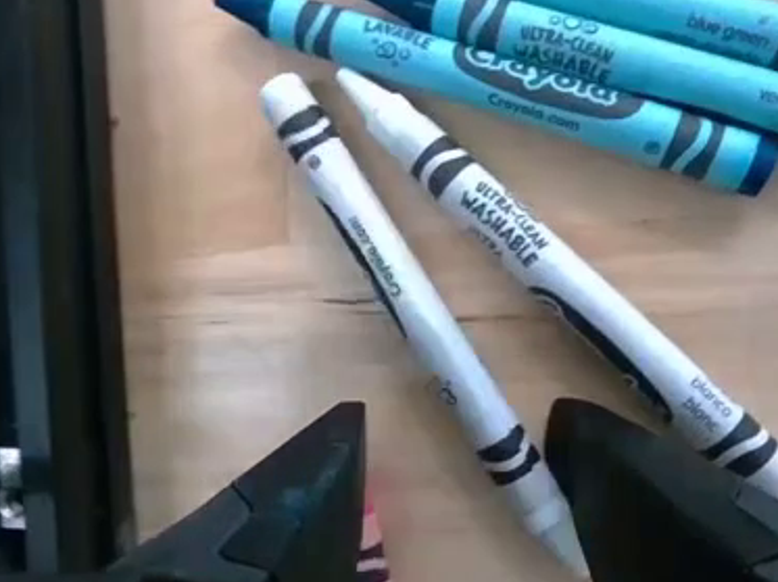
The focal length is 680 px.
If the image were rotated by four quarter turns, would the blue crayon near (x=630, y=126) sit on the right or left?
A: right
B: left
A
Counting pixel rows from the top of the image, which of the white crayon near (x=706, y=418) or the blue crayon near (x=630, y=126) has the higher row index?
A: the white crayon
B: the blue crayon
A
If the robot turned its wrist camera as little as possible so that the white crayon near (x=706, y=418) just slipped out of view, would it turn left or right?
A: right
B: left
B
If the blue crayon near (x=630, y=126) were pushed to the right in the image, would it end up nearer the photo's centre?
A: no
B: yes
A
